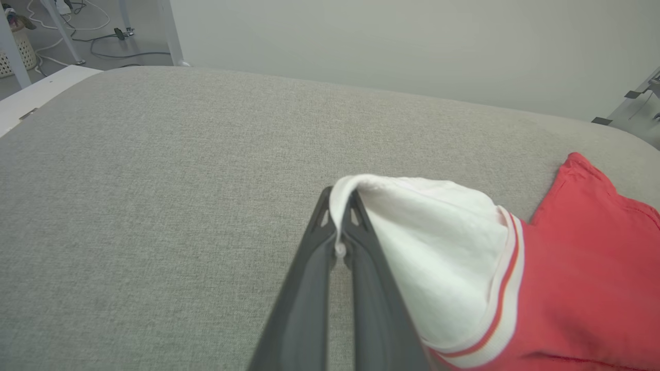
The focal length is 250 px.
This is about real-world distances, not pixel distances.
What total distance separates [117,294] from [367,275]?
0.186 metres

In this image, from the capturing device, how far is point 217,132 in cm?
27.3

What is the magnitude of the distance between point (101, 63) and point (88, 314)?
131.1 cm

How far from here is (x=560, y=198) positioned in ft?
0.907

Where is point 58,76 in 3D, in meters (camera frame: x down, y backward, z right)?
(-0.267, -0.629, -0.723)

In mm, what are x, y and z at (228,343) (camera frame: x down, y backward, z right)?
(106, -155, -64)

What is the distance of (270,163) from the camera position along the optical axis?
0.252m

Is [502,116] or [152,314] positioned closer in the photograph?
[152,314]

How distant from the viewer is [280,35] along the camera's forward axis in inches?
21.81

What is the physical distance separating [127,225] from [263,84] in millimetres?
255

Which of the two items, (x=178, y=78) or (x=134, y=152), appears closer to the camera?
(x=134, y=152)

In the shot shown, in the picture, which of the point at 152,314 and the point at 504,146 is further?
the point at 504,146

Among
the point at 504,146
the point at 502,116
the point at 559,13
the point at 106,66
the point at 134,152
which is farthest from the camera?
the point at 106,66

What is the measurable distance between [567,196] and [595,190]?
0.049 m

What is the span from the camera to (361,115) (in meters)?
0.337

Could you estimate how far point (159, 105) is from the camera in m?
0.297

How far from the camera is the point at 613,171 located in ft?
1.147

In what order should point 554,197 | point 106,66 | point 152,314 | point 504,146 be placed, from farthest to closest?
point 106,66, point 504,146, point 554,197, point 152,314

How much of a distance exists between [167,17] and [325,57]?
35.8 cm

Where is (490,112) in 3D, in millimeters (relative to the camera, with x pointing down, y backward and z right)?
(-110, -431, 276)

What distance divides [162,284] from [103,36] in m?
1.611

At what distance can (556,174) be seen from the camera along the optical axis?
1.031 ft

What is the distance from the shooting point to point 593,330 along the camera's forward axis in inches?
6.72
